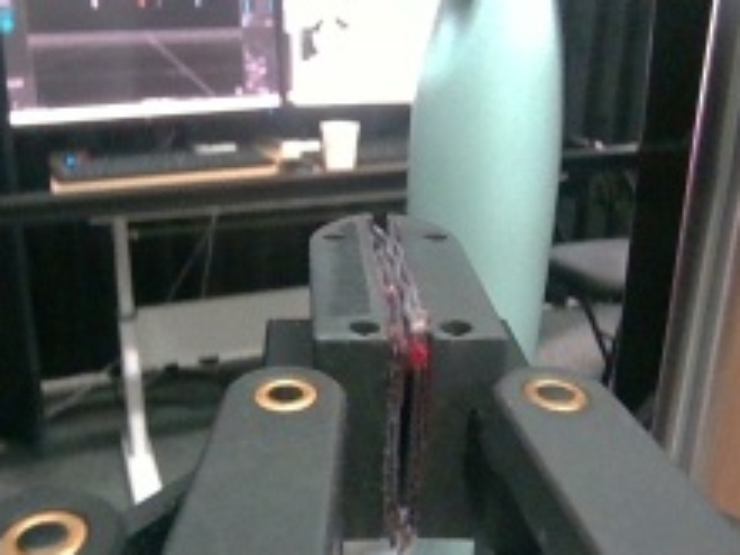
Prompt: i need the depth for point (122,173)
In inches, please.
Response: Approx. 53.6in.

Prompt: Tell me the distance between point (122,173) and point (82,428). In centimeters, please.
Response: Approx. 84.2cm.

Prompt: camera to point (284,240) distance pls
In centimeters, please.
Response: Approx. 194.7cm.

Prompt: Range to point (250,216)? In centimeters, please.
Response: Approx. 187.7cm.

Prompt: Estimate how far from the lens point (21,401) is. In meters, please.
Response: Approx. 1.578m.

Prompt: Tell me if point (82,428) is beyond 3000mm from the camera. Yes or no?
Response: No.

